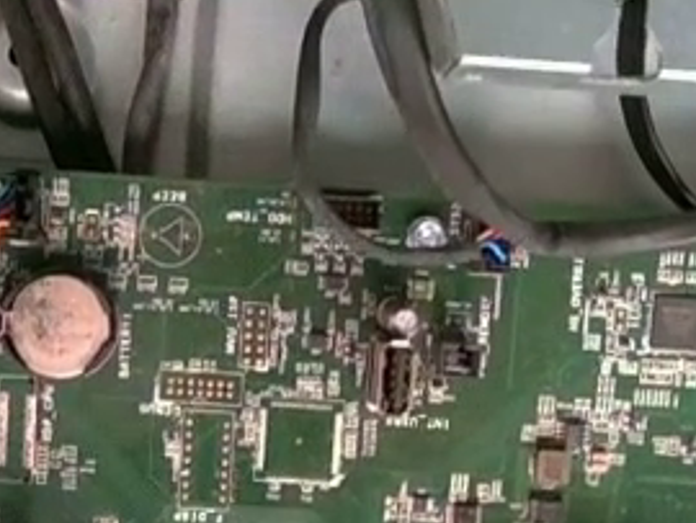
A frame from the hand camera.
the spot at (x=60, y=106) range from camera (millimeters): 208
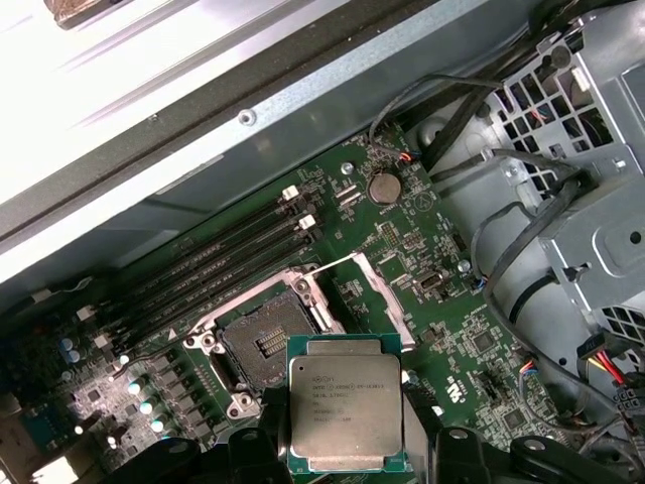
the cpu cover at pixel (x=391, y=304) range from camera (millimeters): 261
